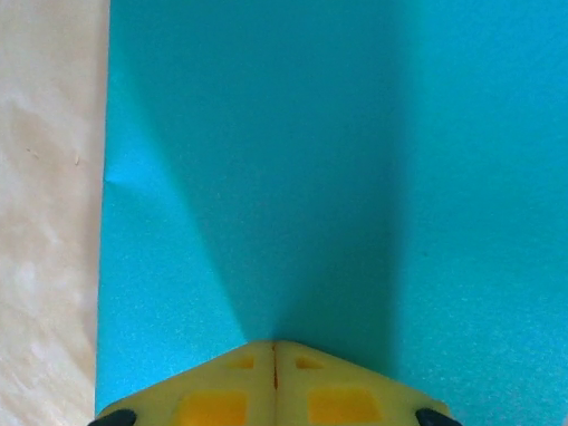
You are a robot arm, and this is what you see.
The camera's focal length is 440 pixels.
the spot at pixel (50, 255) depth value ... 5 in
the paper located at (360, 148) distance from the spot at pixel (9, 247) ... 5 in
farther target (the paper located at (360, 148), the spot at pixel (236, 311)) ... the spot at pixel (236, 311)
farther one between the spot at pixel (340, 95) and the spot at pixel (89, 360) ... the spot at pixel (89, 360)
